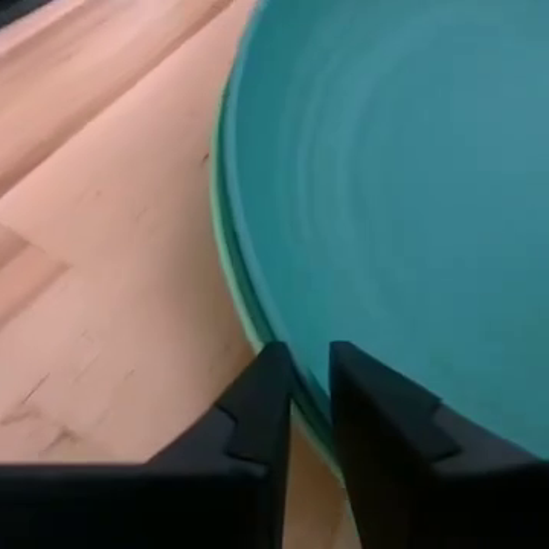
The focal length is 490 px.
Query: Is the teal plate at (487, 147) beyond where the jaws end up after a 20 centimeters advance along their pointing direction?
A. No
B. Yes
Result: A
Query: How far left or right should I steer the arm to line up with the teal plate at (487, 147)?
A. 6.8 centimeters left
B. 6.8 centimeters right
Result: B
